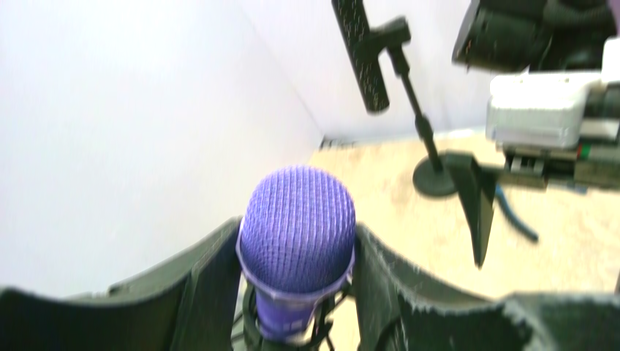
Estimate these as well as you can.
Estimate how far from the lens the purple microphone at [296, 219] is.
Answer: 11.4 centimeters
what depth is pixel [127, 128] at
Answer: 52.1 centimeters
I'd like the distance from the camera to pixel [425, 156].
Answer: 67.3 centimeters
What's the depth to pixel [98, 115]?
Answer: 48.9 centimeters
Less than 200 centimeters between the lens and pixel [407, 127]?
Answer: Yes
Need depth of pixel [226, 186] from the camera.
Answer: 67.1 centimeters
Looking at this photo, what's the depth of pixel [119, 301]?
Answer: 5.8 centimeters
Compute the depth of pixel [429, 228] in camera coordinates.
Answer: 55.5 centimeters
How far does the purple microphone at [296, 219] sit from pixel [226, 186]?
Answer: 58.5 centimeters
